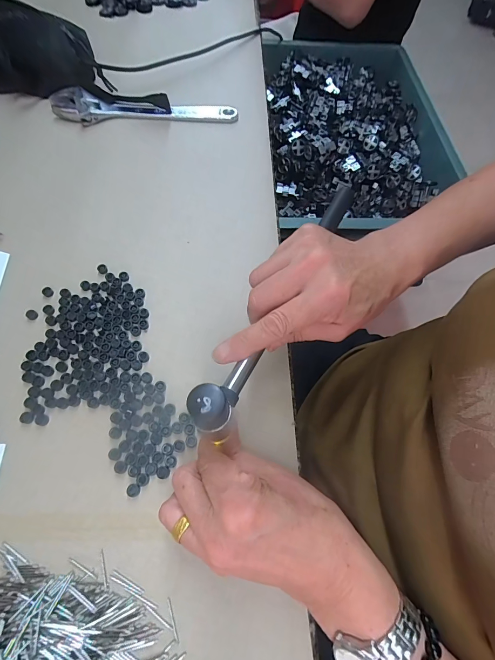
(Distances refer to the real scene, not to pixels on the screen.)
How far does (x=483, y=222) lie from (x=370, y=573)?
28.7 centimetres

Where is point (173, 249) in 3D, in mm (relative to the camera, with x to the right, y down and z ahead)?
(-79, -85, 337)

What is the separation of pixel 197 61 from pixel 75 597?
62.3cm

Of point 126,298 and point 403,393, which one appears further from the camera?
point 126,298

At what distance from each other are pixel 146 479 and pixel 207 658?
11.4 centimetres

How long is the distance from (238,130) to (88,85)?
20.9 cm

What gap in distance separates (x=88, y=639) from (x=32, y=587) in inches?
1.94

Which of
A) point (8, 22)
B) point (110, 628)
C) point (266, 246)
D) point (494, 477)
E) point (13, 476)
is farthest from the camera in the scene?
point (8, 22)

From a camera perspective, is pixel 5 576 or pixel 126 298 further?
pixel 126 298

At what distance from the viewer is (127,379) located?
0.269 meters

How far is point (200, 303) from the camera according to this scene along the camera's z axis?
1.025 ft

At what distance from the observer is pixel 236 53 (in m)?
0.483

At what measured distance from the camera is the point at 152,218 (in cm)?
35.9

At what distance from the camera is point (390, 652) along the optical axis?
0.568 ft

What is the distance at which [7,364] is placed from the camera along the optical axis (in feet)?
0.886

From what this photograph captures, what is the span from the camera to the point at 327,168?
1.674 ft

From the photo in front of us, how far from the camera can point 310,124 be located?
1.812 feet

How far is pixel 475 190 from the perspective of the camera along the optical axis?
29.1cm

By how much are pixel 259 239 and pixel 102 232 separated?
0.171 metres

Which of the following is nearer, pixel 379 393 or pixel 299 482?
pixel 299 482

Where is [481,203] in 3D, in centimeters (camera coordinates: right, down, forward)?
(19.9, -10.8, 28.3)

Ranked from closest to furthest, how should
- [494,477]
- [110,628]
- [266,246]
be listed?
1. [494,477]
2. [110,628]
3. [266,246]

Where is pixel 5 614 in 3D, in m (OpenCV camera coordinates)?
(-0.154, 0.180, 0.195)
